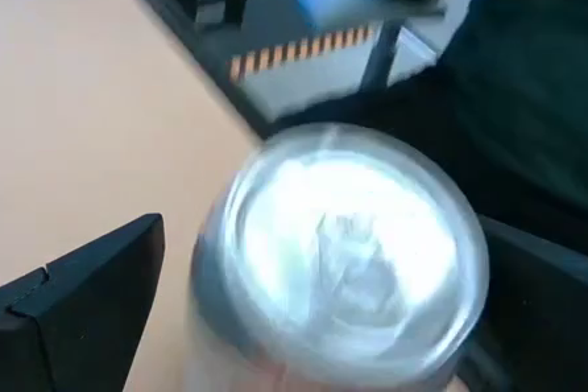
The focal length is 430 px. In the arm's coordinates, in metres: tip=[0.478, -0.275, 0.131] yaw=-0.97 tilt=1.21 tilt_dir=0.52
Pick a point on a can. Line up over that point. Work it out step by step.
Can: at (339, 279)
Where the gripper would land: (310, 233)
Error right in the image ≈ -0.001 m
Error up in the image ≈ -0.027 m
Image right, in the arm's axes = (cos(yaw), sin(yaw)) = (cos(-0.97), sin(-0.97)) = (0.565, -0.825)
Image up, in the arm's axes = (-sin(yaw), cos(yaw)) = (0.825, 0.565)
Move = error right × image right + error up × image up = -0.001 × (0.565, -0.825) + (-0.027) × (0.825, 0.565) = (-0.023, -0.014) m
Goal = tip + move = (0.478, -0.275) + (-0.023, -0.014) = (0.455, -0.289) m
Length of the move = √((-0.023)² + (-0.014)²) = 0.027 m
Lined up to begin with (within 0.02 m)? 0.027 ≥ 0.02, so no
